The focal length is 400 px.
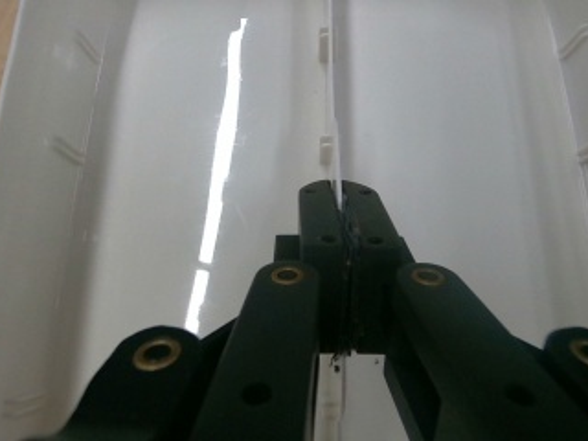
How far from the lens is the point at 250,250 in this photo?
0.661 ft

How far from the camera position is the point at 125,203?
0.212m

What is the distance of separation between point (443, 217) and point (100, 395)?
17.7cm

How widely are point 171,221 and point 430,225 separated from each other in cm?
13.2

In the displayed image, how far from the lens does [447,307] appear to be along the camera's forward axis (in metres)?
0.072

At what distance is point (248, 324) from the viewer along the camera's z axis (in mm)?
69

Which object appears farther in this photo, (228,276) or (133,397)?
(228,276)

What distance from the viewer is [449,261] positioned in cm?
19.3

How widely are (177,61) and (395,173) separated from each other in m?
0.139

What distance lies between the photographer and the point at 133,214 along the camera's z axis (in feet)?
0.691

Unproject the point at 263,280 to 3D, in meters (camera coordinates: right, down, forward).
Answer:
(-0.006, 0.012, 0.081)

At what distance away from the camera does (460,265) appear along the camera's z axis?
0.192 meters

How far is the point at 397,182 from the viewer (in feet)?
0.669

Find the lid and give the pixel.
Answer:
(147, 184)

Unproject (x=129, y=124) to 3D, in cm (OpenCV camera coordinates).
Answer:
(-9.0, -5.3, 22.3)

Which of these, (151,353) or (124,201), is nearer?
(151,353)

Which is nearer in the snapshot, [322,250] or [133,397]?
[133,397]

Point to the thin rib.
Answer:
(329,101)
